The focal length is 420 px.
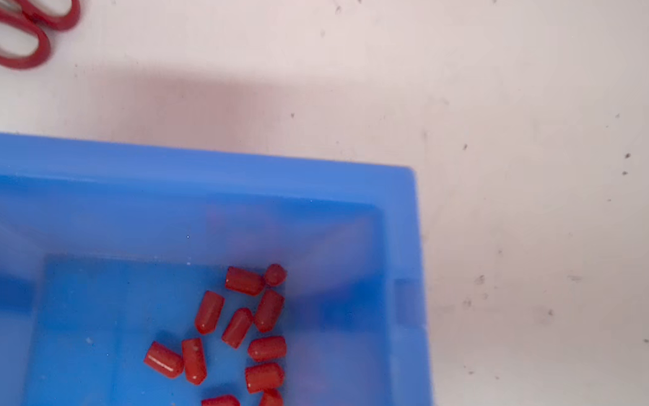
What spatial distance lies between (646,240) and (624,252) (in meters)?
0.02

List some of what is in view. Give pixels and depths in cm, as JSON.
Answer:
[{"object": "screw protection sleeves", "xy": [265, 378], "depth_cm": 20.2}]

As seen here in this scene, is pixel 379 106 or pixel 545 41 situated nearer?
pixel 379 106

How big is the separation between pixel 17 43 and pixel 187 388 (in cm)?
21.5

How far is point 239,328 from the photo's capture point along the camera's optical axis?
20.5 centimetres

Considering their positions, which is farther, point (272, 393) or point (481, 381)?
point (481, 381)

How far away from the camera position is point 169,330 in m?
0.20

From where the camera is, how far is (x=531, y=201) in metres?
0.29

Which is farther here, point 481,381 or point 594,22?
point 594,22

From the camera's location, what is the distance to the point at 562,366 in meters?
0.27

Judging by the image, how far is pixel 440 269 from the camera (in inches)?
10.29

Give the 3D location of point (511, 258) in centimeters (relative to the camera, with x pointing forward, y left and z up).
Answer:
(27.8, -10.4, -3.0)

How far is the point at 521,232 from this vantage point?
0.935ft

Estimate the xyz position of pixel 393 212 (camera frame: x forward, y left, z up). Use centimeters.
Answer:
(13.6, -1.9, -0.3)

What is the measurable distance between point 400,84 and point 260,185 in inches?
7.56

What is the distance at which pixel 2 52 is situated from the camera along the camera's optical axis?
0.21m

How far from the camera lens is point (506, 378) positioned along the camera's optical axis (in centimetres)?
25.5

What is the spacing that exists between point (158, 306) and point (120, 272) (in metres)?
0.03
